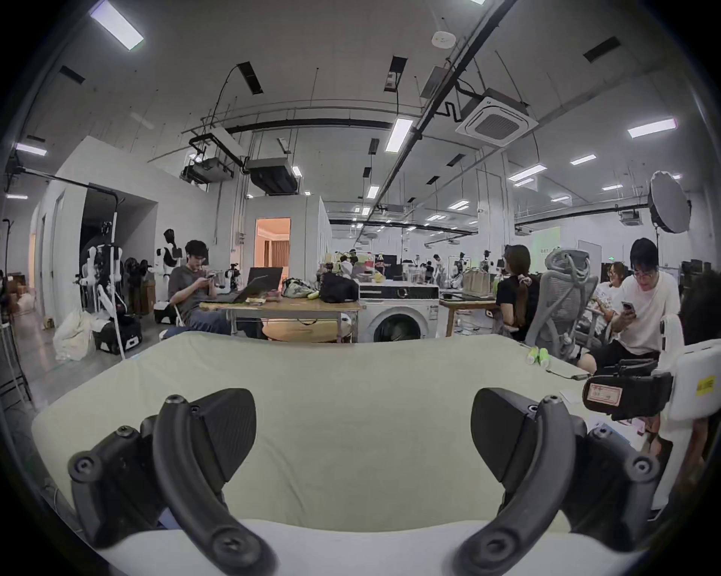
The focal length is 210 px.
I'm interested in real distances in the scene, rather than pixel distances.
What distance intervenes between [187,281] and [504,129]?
4594mm

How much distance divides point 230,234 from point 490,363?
6296 mm

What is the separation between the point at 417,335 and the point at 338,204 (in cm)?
773.6

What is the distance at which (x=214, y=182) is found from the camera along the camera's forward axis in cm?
467.0

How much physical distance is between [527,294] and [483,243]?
235.16 inches

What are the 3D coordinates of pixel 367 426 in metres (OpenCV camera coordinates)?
(0.016, 0.346, 0.464)

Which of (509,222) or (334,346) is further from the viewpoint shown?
(509,222)

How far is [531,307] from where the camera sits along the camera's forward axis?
3.630 ft

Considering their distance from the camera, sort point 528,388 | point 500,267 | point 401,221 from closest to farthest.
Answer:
point 528,388, point 500,267, point 401,221

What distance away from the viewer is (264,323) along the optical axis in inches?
72.00

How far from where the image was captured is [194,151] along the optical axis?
11.618 ft

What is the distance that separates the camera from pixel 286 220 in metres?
5.945

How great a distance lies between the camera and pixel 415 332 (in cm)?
151.9

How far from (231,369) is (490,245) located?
278.43 inches

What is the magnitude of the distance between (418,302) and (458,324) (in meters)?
2.433

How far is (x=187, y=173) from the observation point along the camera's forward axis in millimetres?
3765

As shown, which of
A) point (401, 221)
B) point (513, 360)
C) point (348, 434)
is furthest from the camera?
point (401, 221)

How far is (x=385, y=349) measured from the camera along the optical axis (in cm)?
103.5

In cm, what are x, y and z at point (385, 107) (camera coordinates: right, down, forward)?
(49.9, -362.5, 325.3)

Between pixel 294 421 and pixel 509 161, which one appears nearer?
pixel 294 421

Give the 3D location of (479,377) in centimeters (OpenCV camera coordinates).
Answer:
(45.3, 33.8, 69.4)

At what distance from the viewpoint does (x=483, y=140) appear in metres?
2.703

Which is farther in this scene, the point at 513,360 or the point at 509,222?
the point at 509,222
